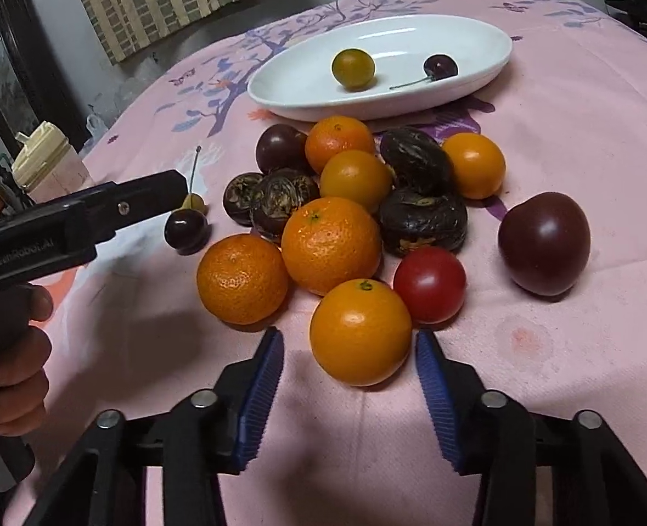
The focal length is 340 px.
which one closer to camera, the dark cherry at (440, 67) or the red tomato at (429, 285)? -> The red tomato.
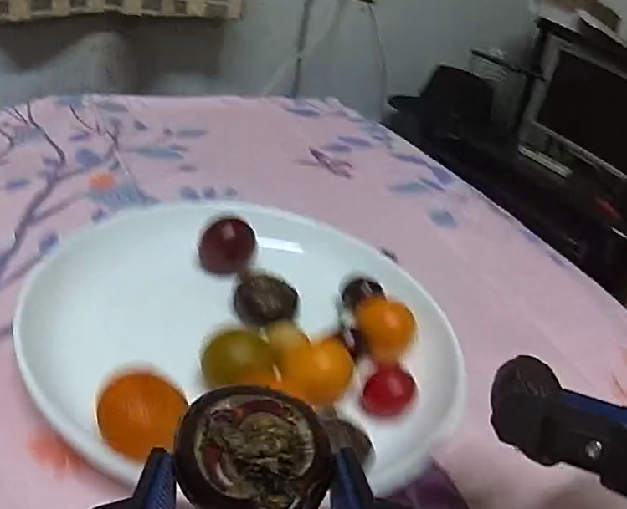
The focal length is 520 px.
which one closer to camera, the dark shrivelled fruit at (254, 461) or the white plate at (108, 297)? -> The dark shrivelled fruit.
